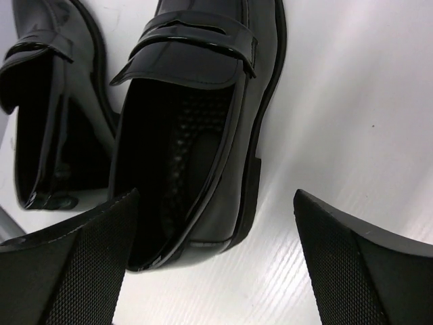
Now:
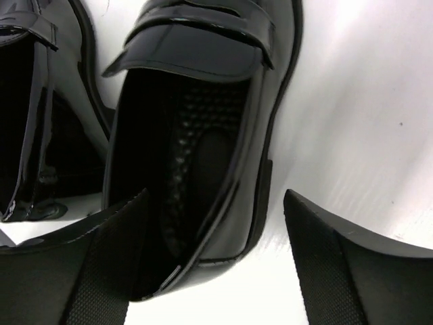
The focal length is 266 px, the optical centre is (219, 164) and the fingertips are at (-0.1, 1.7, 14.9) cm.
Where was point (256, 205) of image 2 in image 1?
[243, 197]
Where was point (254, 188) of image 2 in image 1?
[240, 182]
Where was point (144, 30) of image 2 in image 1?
[146, 46]
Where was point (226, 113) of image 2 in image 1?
[218, 116]
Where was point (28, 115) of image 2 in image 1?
[47, 119]
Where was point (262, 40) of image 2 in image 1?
[244, 54]
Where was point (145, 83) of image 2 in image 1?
[146, 91]
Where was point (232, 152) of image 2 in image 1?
[216, 151]
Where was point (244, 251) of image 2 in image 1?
[233, 239]
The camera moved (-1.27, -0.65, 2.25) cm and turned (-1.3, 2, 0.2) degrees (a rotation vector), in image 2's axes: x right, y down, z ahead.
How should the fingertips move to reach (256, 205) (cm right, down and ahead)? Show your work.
Same point in image 1: (243, 197)
Lens distortion: small
Without the rotation = (243, 197) rotated by (1.3, -2, -0.2) degrees = (234, 191)
Shift in x = 234 - 256 = -22 px
Pixels from centre = 234 - 219 = 15 px
Depth = (focal length * move right - pixels from centre * move ahead) / shift = (266 * (-1.27) - 15 * 2.25) / (-22) = (-337.82 - 33.75) / (-22) = -371.57 / (-22) = 16.9 cm
Right of the camera = (x - centre x) * depth / focal length = (256 - 219) * 16.9 / 266 = 2.4 cm
Down from the camera = (y - centre y) * depth / focal length = (205 - 164) * 16.9 / 266 = 2.6 cm
From the fingertips = (right, down, depth) - fingertips = (2.4, 2.6, 16.9) - (-0.1, 1.7, 14.9) = (2.5, 0.9, 2.0) cm
Is that point where the fingertips would close? no
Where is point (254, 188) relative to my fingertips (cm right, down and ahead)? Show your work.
Same point in image 1: (240, 182)
Lens distortion: small
Without the rotation = (240, 182) rotated by (1.3, -2, -0.2) degrees = (231, 176)
Shift in x = 231 - 254 = -23 px
Pixels from centre = 231 - 219 = 12 px
Depth = (focal length * move right - pixels from centre * move ahead) / shift = (266 * (-1.27) - 12 * 2.25) / (-23) = (-337.82 - 27) / (-23) = -364.82 / (-23) = 15.9 cm
Right of the camera = (x - centre x) * depth / focal length = (254 - 219) * 15.9 / 266 = 2.1 cm
Down from the camera = (y - centre y) * depth / focal length = (188 - 164) * 15.9 / 266 = 1.4 cm
From the fingertips = (right, down, depth) - fingertips = (2.1, 1.4, 15.9) - (-0.1, 1.7, 14.9) = (2.2, -0.3, 1.0) cm
Is that point where the fingertips would close? maybe
